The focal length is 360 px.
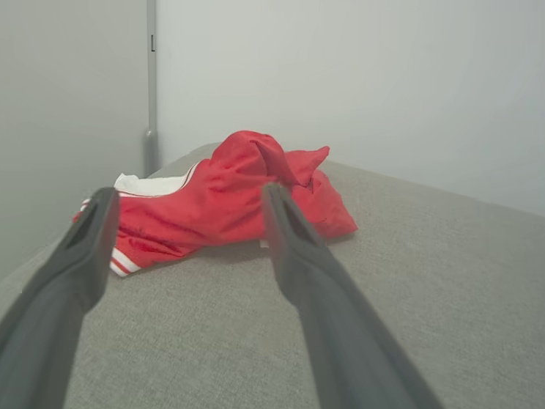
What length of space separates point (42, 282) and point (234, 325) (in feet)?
0.72

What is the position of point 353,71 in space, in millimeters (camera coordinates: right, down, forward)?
(147, -246, 674)

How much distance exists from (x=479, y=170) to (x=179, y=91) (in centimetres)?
62.4

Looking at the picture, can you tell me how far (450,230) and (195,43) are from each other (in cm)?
61.0

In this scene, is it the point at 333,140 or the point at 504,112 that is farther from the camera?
the point at 333,140

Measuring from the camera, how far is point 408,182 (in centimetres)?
54.1

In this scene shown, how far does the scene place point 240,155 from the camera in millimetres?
306

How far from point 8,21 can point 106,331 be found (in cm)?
49.7

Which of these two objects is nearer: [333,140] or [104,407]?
[104,407]

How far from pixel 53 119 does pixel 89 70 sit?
0.401 ft

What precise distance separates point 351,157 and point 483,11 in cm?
31.5

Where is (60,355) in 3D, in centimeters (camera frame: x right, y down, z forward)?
(-3.9, 2.8, 6.3)

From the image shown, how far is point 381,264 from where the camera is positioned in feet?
1.16

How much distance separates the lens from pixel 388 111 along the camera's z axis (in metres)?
0.69

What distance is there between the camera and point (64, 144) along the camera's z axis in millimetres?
619

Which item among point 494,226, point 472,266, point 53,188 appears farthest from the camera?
point 53,188

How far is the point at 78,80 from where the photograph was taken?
1.977 ft

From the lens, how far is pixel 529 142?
2.114 ft

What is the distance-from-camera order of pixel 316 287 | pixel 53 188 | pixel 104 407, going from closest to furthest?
pixel 316 287 → pixel 104 407 → pixel 53 188

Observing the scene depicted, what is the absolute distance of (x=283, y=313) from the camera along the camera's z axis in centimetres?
29.1

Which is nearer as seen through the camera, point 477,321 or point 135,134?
point 477,321

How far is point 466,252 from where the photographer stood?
0.39 metres

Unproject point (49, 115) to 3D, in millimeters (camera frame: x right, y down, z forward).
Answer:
(-396, -157, 568)
